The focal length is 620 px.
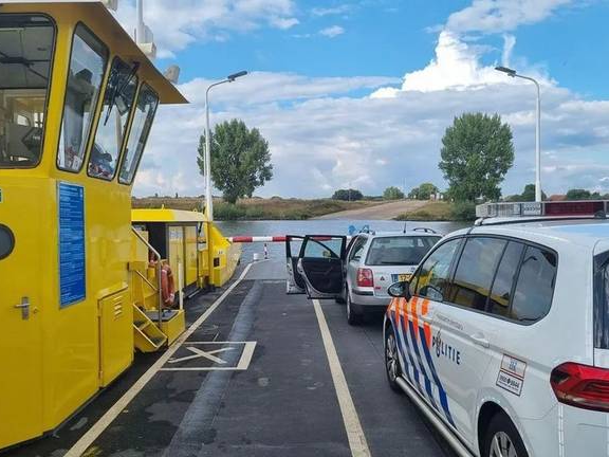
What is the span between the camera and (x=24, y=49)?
16.2 feet

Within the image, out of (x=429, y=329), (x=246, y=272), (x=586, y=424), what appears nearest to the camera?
(x=586, y=424)

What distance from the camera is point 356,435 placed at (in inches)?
193

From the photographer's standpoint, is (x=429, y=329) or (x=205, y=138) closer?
(x=429, y=329)

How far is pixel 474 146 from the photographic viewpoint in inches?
1974

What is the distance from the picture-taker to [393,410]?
17.9 feet

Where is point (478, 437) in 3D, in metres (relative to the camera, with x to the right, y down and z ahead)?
(0.98, 1.17, 3.53)

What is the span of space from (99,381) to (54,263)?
1.63m

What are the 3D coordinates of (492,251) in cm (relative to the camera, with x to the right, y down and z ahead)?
(117, 14, 393)

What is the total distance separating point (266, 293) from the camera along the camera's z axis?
567 inches

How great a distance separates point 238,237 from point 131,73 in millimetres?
14889

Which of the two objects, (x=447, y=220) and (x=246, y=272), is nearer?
(x=246, y=272)

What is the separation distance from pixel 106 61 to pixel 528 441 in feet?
15.9

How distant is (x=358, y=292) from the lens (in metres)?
9.49

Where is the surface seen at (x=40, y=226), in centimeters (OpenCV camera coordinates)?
(-202, -1, 469)

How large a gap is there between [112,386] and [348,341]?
11.4 ft

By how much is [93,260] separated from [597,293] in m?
4.46

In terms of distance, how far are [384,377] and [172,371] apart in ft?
7.74

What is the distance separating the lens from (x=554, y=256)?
3.11 meters

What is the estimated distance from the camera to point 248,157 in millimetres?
59305

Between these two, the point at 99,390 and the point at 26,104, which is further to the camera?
the point at 99,390

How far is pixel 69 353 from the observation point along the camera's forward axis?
17.0 ft

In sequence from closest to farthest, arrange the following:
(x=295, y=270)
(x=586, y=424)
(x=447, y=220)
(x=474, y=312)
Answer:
(x=586, y=424) → (x=474, y=312) → (x=295, y=270) → (x=447, y=220)
